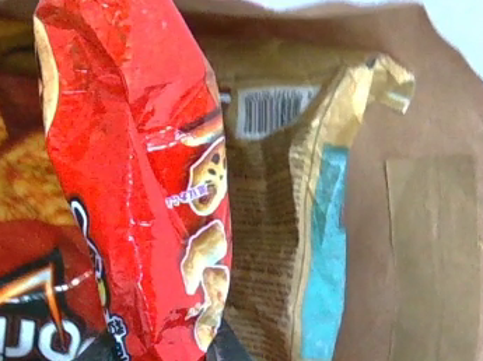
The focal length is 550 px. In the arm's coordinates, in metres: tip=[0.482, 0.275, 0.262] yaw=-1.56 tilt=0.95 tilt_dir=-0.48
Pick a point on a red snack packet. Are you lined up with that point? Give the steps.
Red snack packet: at (133, 114)
Spot straight below the gripper: (42, 273)
Error right in the picture ≈ -0.030 m, after correcting for the viewing angle (in raw pixels, the point is right of the landing spot)
Error up in the picture ≈ 0.047 m
Picture right, in the arm's axes = (cos(yaw), sin(yaw)) = (cos(-1.56), sin(-1.56)) = (0.011, -1.000)
Picture up, in the arm's axes = (-sin(yaw), cos(yaw)) = (1.000, 0.011)
Move = error right × picture right + error up × picture up = -0.030 × (0.011, -1.000) + 0.047 × (1.000, 0.011) = (0.047, 0.031) m
Target = tip + move = (0.482, 0.275) + (0.047, 0.031) = (0.529, 0.306) m
Distance to move = √(0.047² + 0.031²) = 0.056 m
Lined up (within 0.02 m)? 0.056 ≥ 0.02, so no
